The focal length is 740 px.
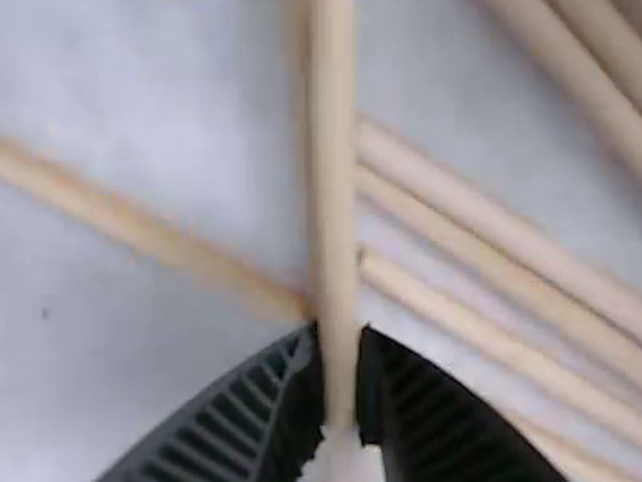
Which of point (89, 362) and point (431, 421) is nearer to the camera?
point (431, 421)

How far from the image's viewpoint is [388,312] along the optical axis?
0.118 metres

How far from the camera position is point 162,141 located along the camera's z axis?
0.108m

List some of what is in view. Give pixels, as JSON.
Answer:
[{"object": "single chopstick", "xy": [332, 114]}]

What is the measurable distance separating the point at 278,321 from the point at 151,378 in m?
0.026

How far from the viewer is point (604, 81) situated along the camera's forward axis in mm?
99

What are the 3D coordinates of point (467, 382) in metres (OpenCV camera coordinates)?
(0.025, 0.024, 0.128)

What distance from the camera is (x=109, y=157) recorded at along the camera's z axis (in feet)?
0.361

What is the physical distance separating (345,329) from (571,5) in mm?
57

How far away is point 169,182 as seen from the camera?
4.39 inches

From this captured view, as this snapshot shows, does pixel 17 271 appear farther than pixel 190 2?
Yes

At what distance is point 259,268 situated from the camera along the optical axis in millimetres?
118

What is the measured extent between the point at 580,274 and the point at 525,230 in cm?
1.2

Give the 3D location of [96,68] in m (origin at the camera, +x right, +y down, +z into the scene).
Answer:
(-0.030, -0.024, 0.104)

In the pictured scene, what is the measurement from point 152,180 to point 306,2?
35mm

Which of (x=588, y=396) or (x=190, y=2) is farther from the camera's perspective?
(x=588, y=396)

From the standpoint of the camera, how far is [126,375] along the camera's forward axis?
13.0cm

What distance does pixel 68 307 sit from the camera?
12.4cm
